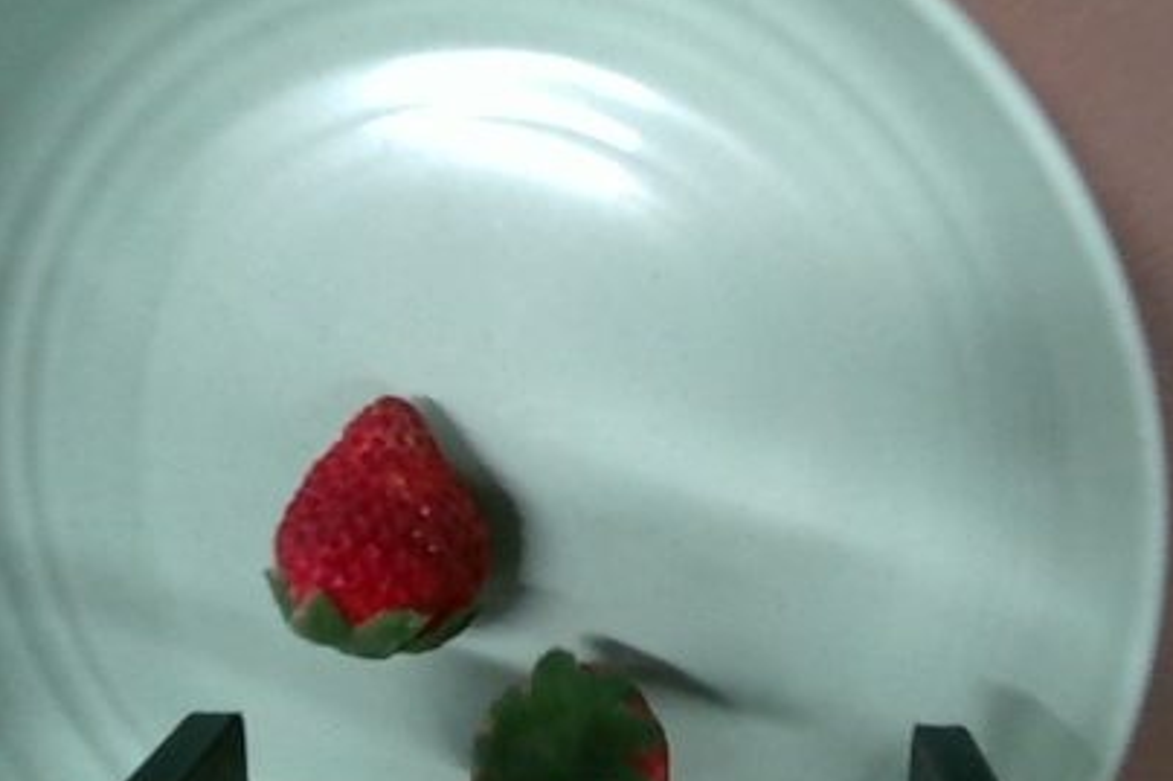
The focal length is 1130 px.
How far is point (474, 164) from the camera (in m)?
0.171
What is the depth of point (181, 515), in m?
0.187
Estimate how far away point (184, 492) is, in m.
0.187
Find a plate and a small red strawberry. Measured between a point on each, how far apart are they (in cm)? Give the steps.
Plate: at (497, 103), depth ≈ 16.9 cm
Small red strawberry: at (381, 544), depth ≈ 15.8 cm
Difference in the image plane ≈ 6.6 cm
Depth difference = 16.9 − 15.8 = 1.1 cm
Total distance = √(difference in the image plane² + depth difference²) = √(6.6² + 1.1²) = 6.7 cm
